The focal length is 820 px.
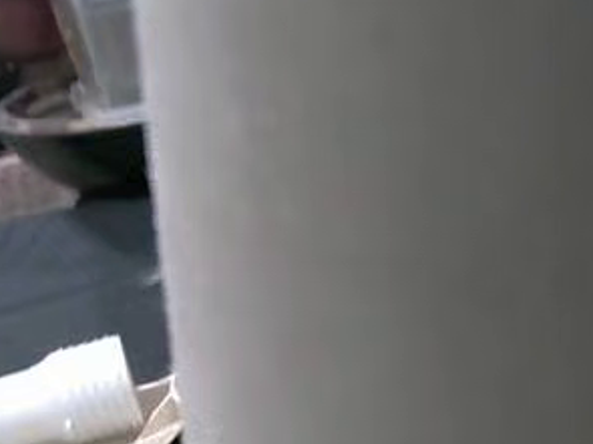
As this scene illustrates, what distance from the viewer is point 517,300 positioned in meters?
0.046

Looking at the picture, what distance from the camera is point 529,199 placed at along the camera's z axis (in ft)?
0.147

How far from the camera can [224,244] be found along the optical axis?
5.4 centimetres

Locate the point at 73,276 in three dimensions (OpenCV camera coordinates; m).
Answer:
(-0.130, 0.033, 0.486)

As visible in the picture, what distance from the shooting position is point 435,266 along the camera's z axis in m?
0.047

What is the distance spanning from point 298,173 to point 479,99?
0.012 meters

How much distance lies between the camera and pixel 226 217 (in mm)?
54

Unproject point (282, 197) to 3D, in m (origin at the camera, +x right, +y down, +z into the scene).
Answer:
(-0.001, -0.001, 0.050)

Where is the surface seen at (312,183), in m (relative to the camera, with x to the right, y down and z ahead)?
(0.001, -0.002, 0.049)

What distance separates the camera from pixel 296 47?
48mm

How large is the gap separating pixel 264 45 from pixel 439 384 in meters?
0.023

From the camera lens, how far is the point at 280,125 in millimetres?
49

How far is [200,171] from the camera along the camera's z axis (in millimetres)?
54

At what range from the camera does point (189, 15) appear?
0.170 feet

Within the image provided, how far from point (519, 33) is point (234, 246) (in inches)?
0.87
